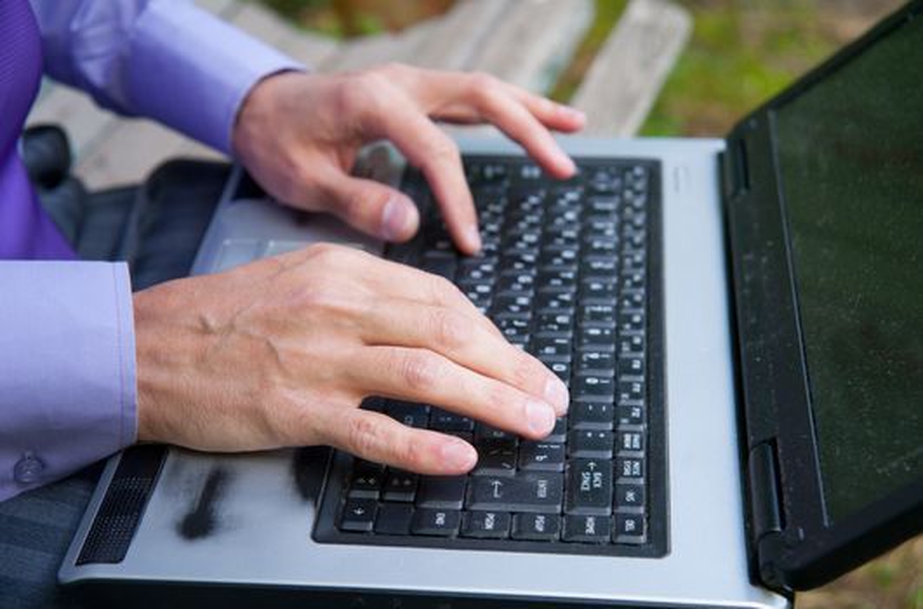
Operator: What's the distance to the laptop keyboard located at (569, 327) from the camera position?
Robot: 767 mm
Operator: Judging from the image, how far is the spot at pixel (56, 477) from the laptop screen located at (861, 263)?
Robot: 335 mm
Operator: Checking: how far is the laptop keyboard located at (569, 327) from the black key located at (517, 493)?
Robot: 109 mm
